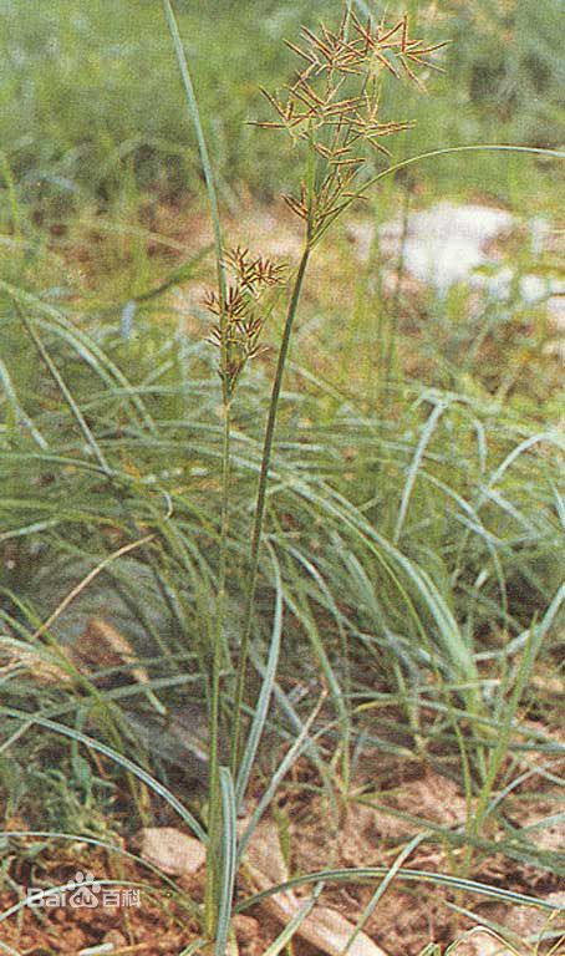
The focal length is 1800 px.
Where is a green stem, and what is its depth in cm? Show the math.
Position in the image: (215, 703)
Endpoints: (212, 939), (227, 401)
Apparent size = √((227 − 212)² + (939 − 401)²) = 538 px
Physical size ≈ 26.6 cm
Depth = focal length × physical size ÷ apparent size = 1800 × 26.6 ÷ 538 = 89.0 cm
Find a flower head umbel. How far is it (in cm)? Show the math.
Position in the image: (344, 106)
Endpoints: (309, 238), (371, 19)
Apparent size = √((371 − 309)² + (238 − 19)²) = 228 px
Physical size ≈ 9.7 cm
Depth = focal length × physical size ÷ apparent size = 1800 × 9.7 ÷ 228 = 76.6 cm
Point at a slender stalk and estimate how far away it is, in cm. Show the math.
Position in the image: (260, 506)
Endpoints: (234, 774), (309, 237)
Apparent size = √((309 − 234)² + (774 − 237)²) = 542 px
Physical size ≈ 25.1 cm
Depth = focal length × physical size ÷ apparent size = 1800 × 25.1 ÷ 542 = 83.4 cm
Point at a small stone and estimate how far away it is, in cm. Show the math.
Position in the image: (172, 850)
Endpoints: (142, 838), (203, 863)
Apparent size = √((203 − 142)² + (863 − 838)²) = 66 px
Physical size ≈ 3.7 cm
Depth = focal length × physical size ÷ apparent size = 1800 × 3.7 ÷ 66 = 100.9 cm
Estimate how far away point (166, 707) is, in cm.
106.6
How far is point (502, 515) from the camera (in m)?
1.217
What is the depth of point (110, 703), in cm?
101.4
